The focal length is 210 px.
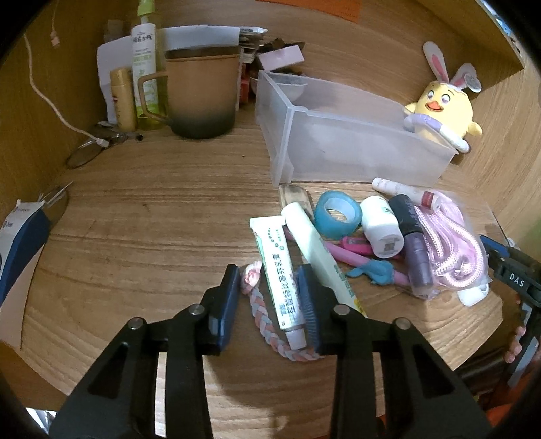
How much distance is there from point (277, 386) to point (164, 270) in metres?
0.102

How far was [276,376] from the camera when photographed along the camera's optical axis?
0.091 meters

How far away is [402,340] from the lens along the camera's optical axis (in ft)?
0.181

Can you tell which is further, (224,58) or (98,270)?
(224,58)

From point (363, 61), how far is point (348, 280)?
449mm

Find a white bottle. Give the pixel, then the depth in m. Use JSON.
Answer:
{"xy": [382, 226], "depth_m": 0.134}

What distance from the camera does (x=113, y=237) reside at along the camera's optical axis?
0.132 meters

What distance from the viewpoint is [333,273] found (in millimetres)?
116

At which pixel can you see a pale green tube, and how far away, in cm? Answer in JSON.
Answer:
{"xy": [322, 250], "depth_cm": 12.6}

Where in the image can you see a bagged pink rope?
(453, 250)

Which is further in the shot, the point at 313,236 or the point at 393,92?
the point at 393,92

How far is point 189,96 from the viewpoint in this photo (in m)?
0.185

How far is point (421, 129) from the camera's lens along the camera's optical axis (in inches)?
9.81

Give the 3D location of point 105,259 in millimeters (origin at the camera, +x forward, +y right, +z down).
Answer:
(119, -125, 31)

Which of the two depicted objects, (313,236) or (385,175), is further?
(385,175)

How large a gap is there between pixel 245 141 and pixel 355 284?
7.82 inches

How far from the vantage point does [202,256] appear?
13.6 centimetres

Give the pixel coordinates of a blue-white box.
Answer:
(20, 242)

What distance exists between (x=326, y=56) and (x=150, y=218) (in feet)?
1.399

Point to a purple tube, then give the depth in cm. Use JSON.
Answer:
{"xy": [417, 256], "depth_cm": 12.2}

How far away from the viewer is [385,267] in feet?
0.433

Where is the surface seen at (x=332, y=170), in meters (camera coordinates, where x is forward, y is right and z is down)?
(0.193, 0.061, -0.048)

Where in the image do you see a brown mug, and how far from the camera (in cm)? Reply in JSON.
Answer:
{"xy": [201, 94], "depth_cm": 18.6}
